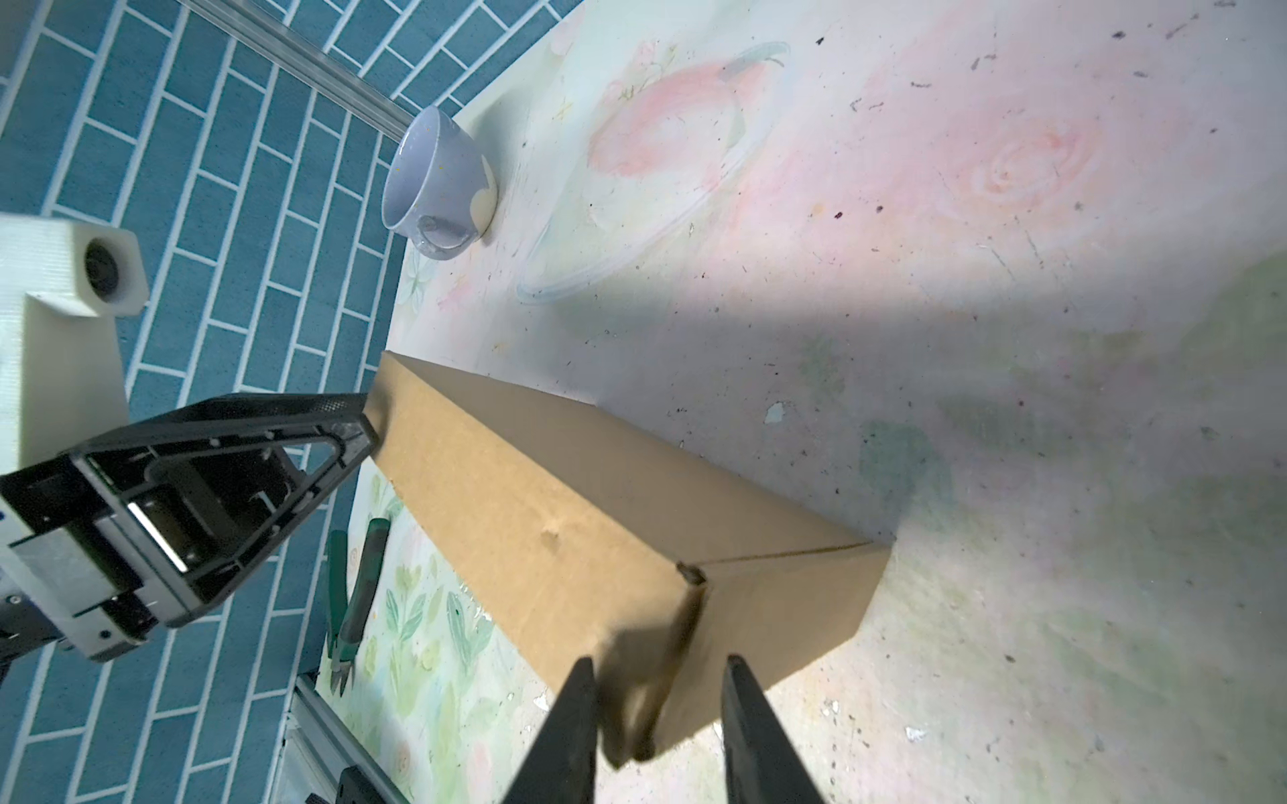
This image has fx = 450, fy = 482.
Between the mug at x=440, y=188 and the box, which is further from where the shot was taken?
=> The mug
Would you mind estimating how wide the mug at x=440, y=188 is?
=> 13.0 centimeters
How distant is the box at x=627, y=557 from the mug at x=440, y=188?
=> 44.4 centimeters
